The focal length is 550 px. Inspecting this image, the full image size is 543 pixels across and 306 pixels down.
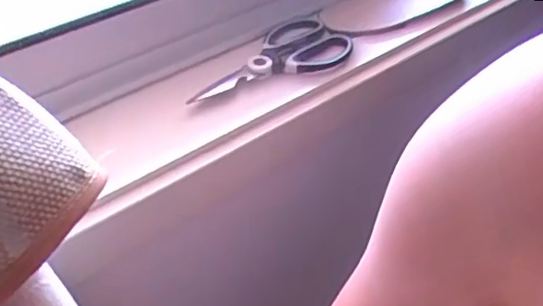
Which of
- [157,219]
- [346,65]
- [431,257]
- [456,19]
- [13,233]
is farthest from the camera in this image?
[456,19]

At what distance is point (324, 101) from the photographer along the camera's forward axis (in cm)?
51.6

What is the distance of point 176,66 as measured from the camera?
554 millimetres

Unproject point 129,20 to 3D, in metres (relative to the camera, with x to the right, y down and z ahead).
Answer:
(-0.125, -0.116, 0.482)

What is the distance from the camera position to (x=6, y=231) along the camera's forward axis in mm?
176

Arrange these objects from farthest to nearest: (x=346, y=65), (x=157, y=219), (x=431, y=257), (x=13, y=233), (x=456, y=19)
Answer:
1. (x=456, y=19)
2. (x=346, y=65)
3. (x=157, y=219)
4. (x=431, y=257)
5. (x=13, y=233)

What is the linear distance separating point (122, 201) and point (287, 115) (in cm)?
16.3

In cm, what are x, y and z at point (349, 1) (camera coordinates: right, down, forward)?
(8.8, -17.0, 61.8)

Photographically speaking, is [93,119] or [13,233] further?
[93,119]

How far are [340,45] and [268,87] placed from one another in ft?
0.311

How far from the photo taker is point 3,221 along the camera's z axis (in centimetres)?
17.4

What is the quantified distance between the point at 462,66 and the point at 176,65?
1.047 feet

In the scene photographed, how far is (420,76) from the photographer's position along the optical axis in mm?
589

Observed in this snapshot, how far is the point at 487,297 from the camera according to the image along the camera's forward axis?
23.3 cm

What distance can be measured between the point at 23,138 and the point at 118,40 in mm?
360

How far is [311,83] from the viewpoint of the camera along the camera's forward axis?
1.719 feet

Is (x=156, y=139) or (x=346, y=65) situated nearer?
(x=346, y=65)

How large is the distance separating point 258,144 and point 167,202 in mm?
94

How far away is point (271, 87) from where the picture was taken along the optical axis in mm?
515

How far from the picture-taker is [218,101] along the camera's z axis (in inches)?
19.61

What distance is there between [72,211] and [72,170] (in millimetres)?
15

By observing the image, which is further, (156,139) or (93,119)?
(156,139)

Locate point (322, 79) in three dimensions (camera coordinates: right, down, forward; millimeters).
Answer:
(49, -71, 527)
